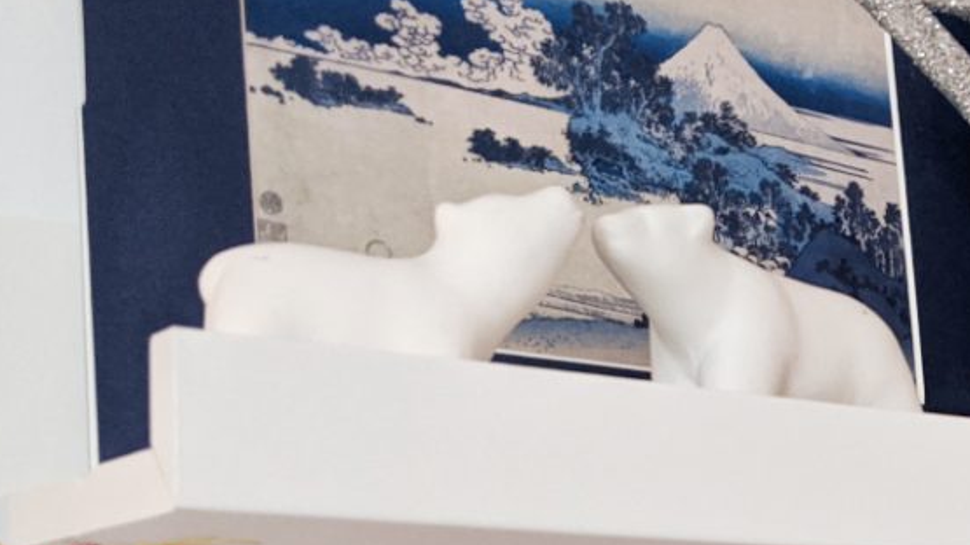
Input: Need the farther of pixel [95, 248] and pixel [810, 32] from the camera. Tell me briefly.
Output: I'd go with pixel [810, 32].
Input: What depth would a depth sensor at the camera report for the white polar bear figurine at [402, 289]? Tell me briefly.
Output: Maybe 683 mm.
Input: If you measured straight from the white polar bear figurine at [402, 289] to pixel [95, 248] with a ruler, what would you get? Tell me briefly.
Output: I'd say 98 mm.
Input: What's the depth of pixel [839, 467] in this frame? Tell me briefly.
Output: Pixel [839, 467] sits about 711 mm away.
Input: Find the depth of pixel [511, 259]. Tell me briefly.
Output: Roughly 695 mm from the viewpoint.
